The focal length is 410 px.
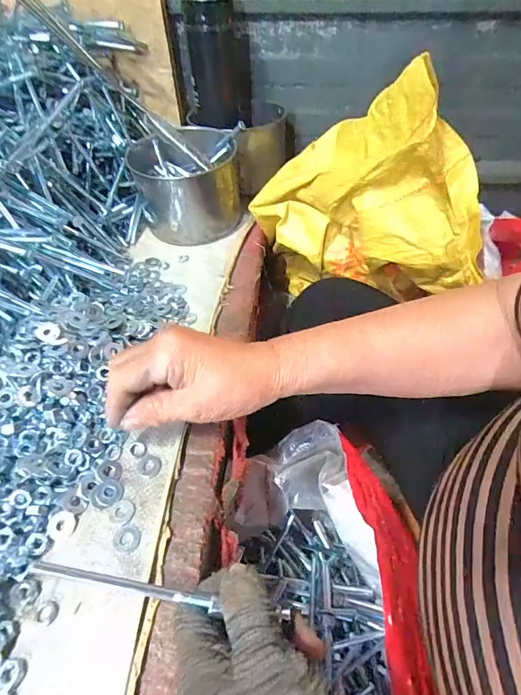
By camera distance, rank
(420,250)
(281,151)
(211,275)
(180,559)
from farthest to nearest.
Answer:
(281,151), (211,275), (420,250), (180,559)

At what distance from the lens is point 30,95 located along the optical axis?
1.472 ft

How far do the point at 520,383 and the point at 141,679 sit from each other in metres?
0.330

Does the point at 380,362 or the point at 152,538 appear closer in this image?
the point at 152,538

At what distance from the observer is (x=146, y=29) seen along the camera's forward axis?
516 millimetres

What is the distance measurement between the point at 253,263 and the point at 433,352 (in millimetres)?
258

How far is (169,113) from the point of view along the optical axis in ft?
1.937

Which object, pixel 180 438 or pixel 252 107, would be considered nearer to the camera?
pixel 180 438

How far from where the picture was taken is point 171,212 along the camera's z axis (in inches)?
19.85

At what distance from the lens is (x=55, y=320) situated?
0.378 metres

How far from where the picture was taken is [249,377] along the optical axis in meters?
0.288

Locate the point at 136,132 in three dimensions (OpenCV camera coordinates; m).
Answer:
(-0.167, -0.290, 0.550)

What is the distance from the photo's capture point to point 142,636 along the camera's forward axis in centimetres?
24.9

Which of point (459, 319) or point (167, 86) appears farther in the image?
point (167, 86)

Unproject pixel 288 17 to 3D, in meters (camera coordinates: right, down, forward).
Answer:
(0.036, -0.418, 0.519)

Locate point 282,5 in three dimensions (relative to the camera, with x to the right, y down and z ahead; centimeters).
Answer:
(2.7, -42.6, 50.8)

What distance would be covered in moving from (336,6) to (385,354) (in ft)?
1.524

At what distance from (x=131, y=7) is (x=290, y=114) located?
237 millimetres

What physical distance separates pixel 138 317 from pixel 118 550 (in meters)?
0.224

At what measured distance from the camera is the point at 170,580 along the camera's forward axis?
27.3cm

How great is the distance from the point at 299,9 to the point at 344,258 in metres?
0.314

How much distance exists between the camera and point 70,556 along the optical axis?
0.281 m

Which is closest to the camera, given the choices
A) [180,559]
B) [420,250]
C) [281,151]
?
[180,559]
